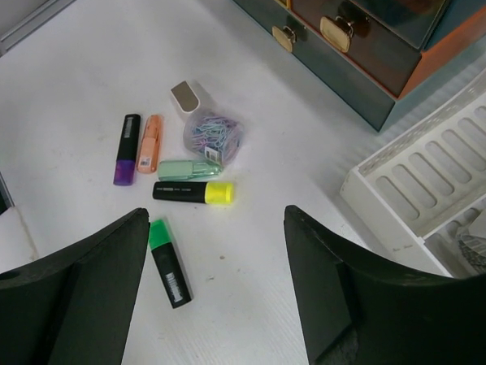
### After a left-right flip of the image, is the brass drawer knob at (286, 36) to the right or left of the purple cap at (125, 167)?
left

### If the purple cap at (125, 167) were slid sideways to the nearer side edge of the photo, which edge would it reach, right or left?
left

